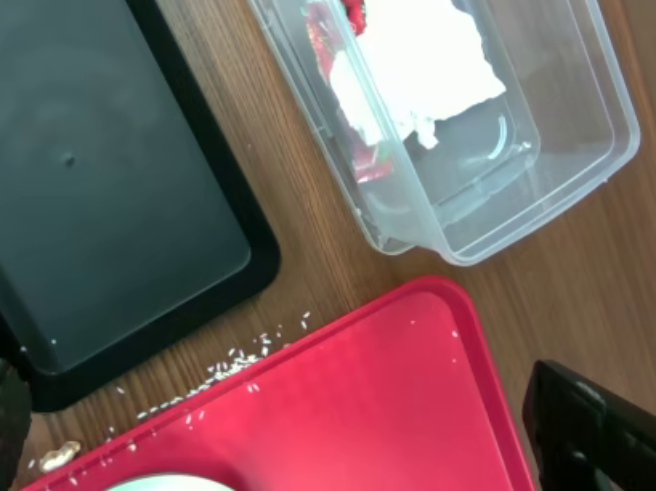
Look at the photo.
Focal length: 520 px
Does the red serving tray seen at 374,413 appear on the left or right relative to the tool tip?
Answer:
Right
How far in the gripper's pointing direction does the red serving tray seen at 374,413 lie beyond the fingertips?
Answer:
23.0 centimeters
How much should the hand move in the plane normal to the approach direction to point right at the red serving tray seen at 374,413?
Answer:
Right: 7.9 centimeters, then down: 26.3 centimeters
